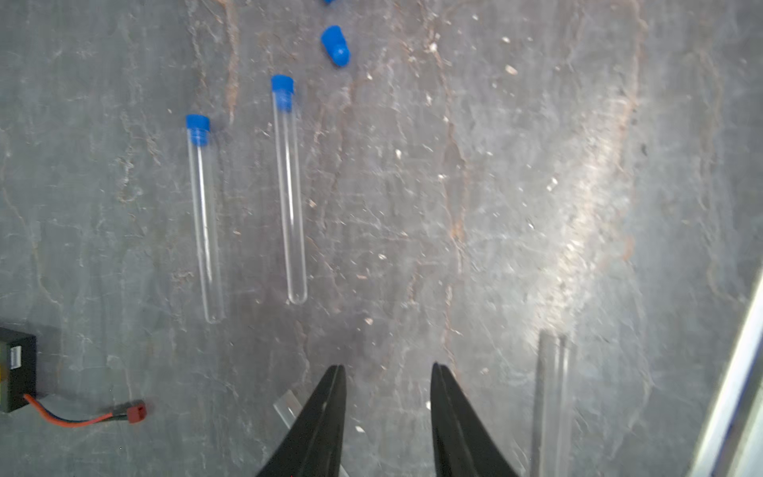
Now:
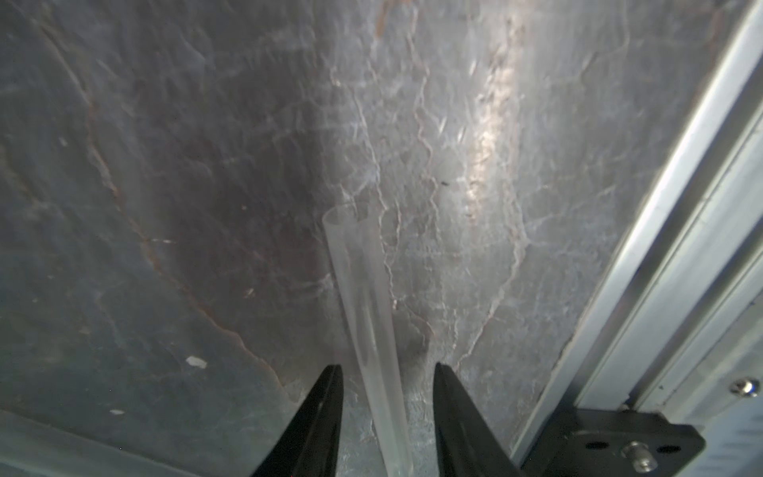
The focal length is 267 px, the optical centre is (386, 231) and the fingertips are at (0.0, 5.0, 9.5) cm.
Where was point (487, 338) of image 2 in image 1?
[626, 448]
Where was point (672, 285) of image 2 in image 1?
out of view
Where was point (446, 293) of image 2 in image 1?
[601, 404]
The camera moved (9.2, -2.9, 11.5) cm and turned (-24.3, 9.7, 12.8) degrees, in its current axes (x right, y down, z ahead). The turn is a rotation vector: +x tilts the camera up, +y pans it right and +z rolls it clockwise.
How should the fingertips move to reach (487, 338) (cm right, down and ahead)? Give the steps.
Same point in image 1: (626, 448)
Lens distortion: small, but non-square pixels can throw off triangulation
Estimated depth ≈ 10.5 cm
Right of the camera ≈ 4.0 cm
Down from the camera ≈ 4.0 cm
Offset = (right, down, depth) - fingertips = (4.0, 4.0, 10.5) - (0.0, 5.0, 9.5) = (4.0, -1.0, 1.0) cm
Between the fingers? maybe
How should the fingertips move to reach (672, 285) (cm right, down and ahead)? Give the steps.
Same point in image 1: out of view, so can't triangulate
Estimated depth ≈ 9.5 cm
Right of the camera = (x - centre x) · depth / focal length = (672 - 386) · 9.5 / 267 = 10.2 cm
Down from the camera = (y - centre y) · depth / focal length = (285 - 231) · 9.5 / 267 = 1.9 cm
Offset = (right, down, depth) - fingertips = (10.2, 1.9, 9.5) - (0.0, 5.0, 9.5) = (10.2, -3.1, 0.0) cm
Between the fingers? no
